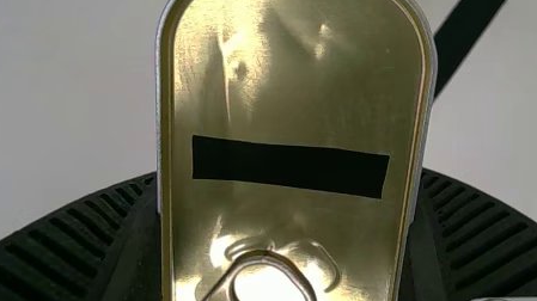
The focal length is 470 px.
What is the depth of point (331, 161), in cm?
9.6
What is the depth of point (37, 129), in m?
0.245
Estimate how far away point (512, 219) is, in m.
0.092
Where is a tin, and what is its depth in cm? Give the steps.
Position in the image: (294, 103)
Opposite edges: (157, 168), (417, 196)
Size in the image = sqrt((417 - 157)^2 + (196 - 168)^2) = 262 px
Real size: about 5.4 cm
Depth = focal length * real size / size in the image = 470 * 5.4 / 262 = 9.7 cm
